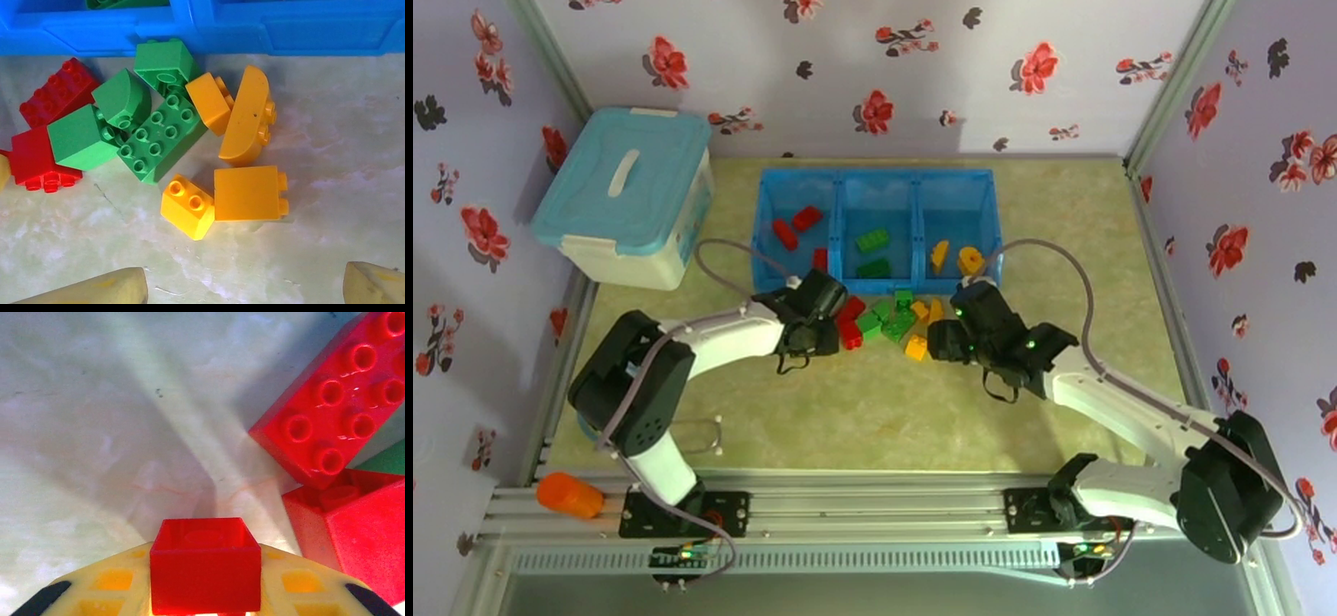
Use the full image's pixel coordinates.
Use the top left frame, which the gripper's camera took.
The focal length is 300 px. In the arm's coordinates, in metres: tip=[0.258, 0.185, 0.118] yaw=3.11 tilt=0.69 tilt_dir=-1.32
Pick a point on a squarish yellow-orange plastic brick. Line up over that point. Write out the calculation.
Squarish yellow-orange plastic brick: at (248, 193)
Spot straight below the gripper: (280, 254)
Offset right in the picture ≈ -0.013 m
Offset up in the picture ≈ 0.038 m
Picture right, in the arm's axes = (cos(yaw), sin(yaw)) = (cos(3.11), sin(3.11)) = (-1.000, 0.032)
Picture up, in the arm's axes = (-sin(yaw), cos(yaw)) = (-0.032, -1.000)
Move = offset right × picture right + offset up × picture up = -0.013 × (-1.000, 0.032) + 0.038 × (-0.032, -1.000) = (0.012, -0.038) m
New position = tip + move = (0.258, 0.185) + (0.012, -0.038) = (0.270, 0.147) m
Length of the move = √(0.012² + (-0.038)²) = 0.040 m
Lined up before moving (within 0.02 m)? 0.040 ≥ 0.02, so no
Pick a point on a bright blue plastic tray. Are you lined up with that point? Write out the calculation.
Bright blue plastic tray: at (321, 31)
Spot straight below the gripper: (280, 254)
Offset right in the picture ≈ 0.035 m
Offset up in the picture ≈ 0.128 m
Picture right, in the arm's axes = (cos(yaw), sin(yaw)) = (cos(3.11), sin(3.11)) = (-1.000, 0.032)
Picture up, in the arm's axes = (-sin(yaw), cos(yaw)) = (-0.032, -1.000)
Move = offset right × picture right + offset up × picture up = 0.035 × (-1.000, 0.032) + 0.128 × (-0.032, -1.000) = (-0.039, -0.127) m
New position = tip + move = (0.258, 0.185) + (-0.039, -0.127) = (0.219, 0.058) m
Length of the move = √((-0.039)² + (-0.127)²) = 0.133 m
Lined up (within 0.02 m)? 0.133 ≥ 0.02, so no
